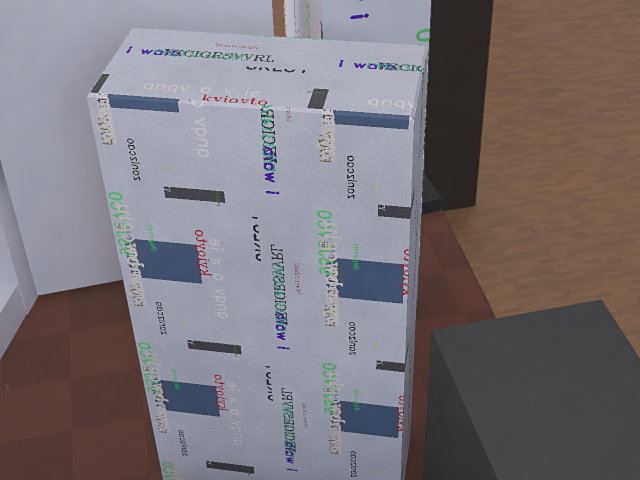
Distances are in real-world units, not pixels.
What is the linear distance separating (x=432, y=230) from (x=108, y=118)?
0.241 m

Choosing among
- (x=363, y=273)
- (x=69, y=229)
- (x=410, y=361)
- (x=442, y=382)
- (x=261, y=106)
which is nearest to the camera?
(x=261, y=106)

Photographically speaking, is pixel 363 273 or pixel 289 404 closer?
pixel 363 273

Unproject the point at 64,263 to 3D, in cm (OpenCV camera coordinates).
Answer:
(-11.1, 1.0, 44.2)

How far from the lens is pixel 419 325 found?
432mm

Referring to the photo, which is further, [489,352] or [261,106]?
[489,352]

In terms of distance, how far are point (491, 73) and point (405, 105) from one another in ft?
7.294

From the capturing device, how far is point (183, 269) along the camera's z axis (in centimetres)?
29.9

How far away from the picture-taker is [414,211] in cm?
28.7

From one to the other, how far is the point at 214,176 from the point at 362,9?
10.4 centimetres

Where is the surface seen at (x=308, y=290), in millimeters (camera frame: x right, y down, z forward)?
(-3, 15, 295)

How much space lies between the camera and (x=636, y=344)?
5.636ft

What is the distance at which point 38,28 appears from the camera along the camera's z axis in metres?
0.374

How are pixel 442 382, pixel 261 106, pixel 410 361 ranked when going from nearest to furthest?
pixel 261 106 → pixel 442 382 → pixel 410 361

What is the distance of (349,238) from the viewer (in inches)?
11.04

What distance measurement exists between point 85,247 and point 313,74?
0.665ft

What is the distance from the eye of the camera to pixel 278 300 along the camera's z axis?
300 millimetres

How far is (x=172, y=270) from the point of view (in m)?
0.300

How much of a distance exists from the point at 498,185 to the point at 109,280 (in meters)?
1.687

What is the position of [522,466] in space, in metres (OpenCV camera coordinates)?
(0.054, 0.060, 0.272)

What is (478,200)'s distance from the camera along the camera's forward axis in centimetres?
203.7

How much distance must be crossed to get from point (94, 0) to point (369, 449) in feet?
0.618
